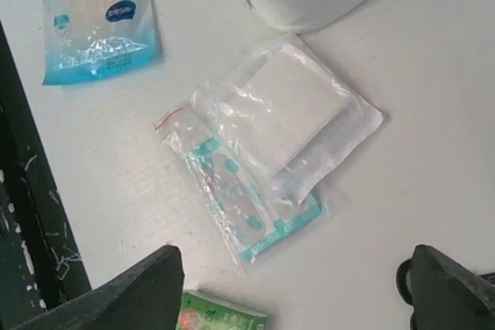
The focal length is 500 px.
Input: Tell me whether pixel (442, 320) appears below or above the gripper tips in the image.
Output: Pixel (442, 320) appears below the gripper tips in the image.
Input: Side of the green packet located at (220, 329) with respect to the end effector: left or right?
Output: The answer is left.
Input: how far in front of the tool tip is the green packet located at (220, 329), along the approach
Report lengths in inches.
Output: 2.3 in along the approach axis.
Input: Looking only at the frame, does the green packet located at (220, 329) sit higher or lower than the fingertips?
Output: The green packet located at (220, 329) is lower in the frame.
